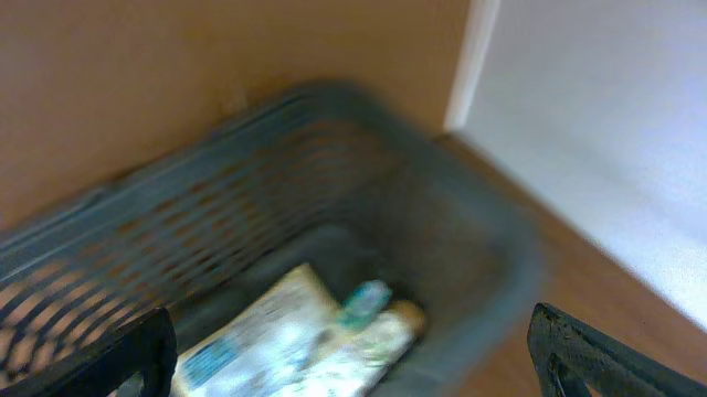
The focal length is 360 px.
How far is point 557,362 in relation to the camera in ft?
0.258

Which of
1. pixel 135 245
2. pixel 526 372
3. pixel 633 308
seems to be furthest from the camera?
pixel 633 308

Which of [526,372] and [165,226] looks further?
[526,372]

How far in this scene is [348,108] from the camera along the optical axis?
0.419 metres

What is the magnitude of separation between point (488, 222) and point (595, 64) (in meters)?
0.303

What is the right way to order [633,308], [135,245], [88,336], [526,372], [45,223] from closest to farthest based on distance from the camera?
[45,223] < [135,245] < [88,336] < [526,372] < [633,308]

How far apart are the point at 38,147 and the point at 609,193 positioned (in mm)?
696

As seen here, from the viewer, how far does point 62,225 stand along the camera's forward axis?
0.325m

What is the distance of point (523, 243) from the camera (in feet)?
0.939

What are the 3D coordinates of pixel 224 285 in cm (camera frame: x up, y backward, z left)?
(-12.5, -52.1, 18.9)

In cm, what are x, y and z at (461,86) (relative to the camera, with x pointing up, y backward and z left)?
(20.1, -63.4, -18.9)

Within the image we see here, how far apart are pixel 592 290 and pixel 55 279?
0.694 metres

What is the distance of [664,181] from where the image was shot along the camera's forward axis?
1.514 ft

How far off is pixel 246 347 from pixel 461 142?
52.4 centimetres

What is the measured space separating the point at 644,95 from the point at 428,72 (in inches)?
11.22

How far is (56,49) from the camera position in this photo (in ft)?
0.916

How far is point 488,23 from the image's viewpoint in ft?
1.747

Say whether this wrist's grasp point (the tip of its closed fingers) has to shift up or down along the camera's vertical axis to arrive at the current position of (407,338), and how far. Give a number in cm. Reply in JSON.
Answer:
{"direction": "down", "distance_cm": 14.6}

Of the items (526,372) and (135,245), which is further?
(526,372)

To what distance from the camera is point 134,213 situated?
0.365 meters

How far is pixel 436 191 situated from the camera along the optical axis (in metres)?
0.356

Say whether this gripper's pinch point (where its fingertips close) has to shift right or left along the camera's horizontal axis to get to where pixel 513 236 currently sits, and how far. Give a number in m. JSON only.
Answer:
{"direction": "right", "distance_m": 0.131}

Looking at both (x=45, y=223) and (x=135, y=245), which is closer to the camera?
(x=45, y=223)

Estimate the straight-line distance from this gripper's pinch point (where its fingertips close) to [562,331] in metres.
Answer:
0.050

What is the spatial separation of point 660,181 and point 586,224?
0.142 m

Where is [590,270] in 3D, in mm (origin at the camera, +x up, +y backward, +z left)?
(-113, -563, -374)

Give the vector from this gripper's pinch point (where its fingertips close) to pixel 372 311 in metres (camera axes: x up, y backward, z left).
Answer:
(-0.117, -0.389, -0.025)
